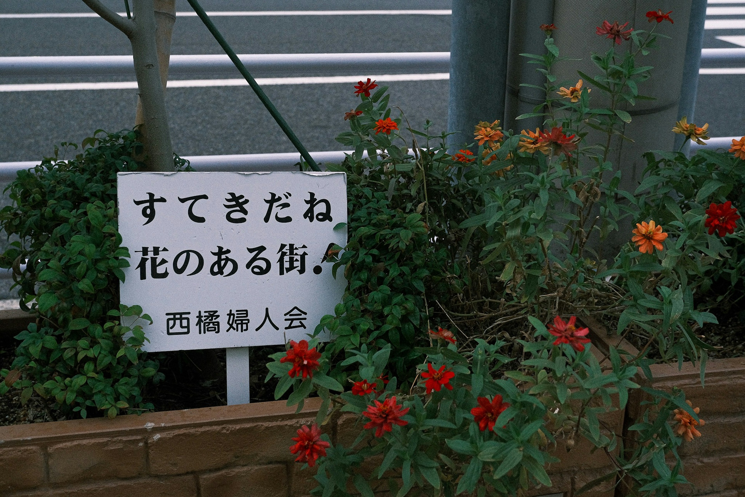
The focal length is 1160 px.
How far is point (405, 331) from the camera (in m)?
1.569
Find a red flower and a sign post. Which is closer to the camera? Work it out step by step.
Red flower: at (385, 416), depth ≈ 131.0 cm
Sign post: at (232, 259), depth ≈ 161.9 cm
Compare the depths: 131.0 < 161.9
Answer: red flower
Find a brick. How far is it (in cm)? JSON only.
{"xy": [222, 447], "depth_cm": 152.6}
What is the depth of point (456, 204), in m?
1.725
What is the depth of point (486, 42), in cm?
191.7
